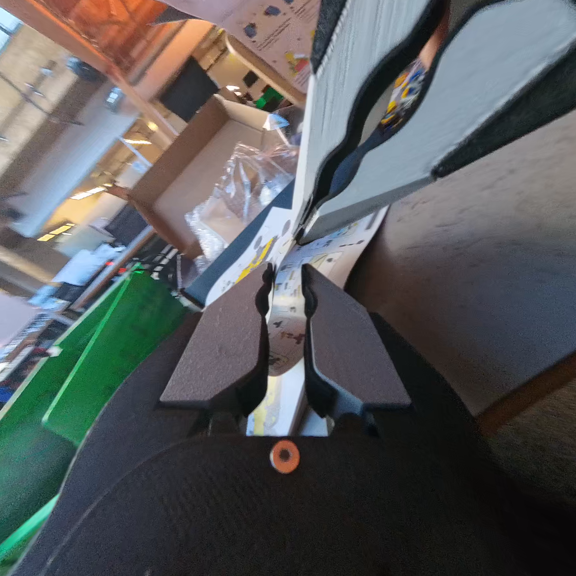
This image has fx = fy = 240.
The real-world distance between the curled page seen at <286, 336> and the grey table seen at <467, 280> is approximately 5 inches.
Going straight from the point at <397, 3> to the illustrated instruction booklet seen at <327, 258> covers 7 inches.
Between the curled page seen at <286, 336> and the point at <25, 105>, the greater distance from the camera belongs to the point at <25, 105>.
